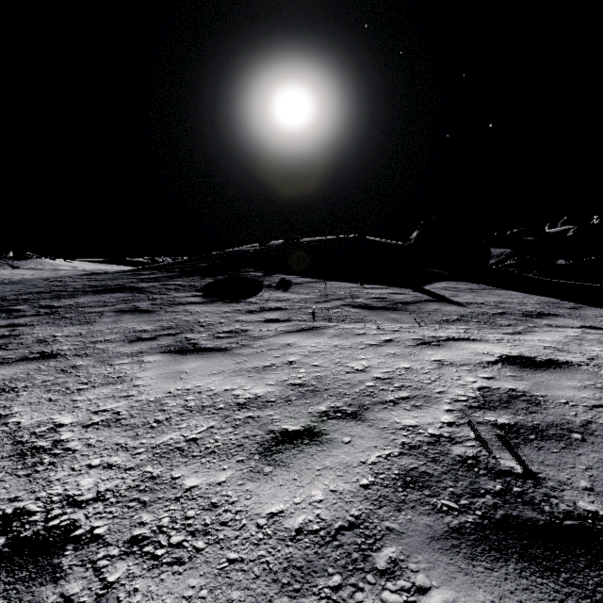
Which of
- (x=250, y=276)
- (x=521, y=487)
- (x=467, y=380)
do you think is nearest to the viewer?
(x=521, y=487)

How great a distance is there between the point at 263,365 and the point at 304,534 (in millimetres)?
2189

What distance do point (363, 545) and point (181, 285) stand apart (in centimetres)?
1110

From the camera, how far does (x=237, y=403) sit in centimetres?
244

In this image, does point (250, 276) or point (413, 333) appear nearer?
point (413, 333)

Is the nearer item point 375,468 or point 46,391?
point 375,468

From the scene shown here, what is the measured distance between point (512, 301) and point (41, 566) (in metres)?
9.36

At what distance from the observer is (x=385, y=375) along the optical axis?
2723 mm

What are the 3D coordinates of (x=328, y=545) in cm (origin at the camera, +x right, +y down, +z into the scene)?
(10, 95, 118)

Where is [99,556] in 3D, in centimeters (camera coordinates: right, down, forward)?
(-81, 102, 121)

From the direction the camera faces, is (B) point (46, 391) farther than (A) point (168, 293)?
No

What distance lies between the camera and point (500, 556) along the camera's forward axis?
1.11m

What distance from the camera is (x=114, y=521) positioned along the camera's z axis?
4.51 ft

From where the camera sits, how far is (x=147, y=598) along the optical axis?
3.39 feet

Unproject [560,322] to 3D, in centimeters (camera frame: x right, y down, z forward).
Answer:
(488, 40, 569)

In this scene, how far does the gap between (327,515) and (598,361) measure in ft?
10.2

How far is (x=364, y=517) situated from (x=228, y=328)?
4572 mm

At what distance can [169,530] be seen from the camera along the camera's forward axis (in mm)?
1296

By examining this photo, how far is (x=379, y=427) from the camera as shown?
192 cm

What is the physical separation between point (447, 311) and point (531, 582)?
6026 mm

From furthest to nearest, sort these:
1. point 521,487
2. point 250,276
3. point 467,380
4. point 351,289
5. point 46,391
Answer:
1. point 250,276
2. point 351,289
3. point 46,391
4. point 467,380
5. point 521,487

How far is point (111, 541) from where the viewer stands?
1272 mm

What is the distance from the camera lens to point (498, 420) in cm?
191
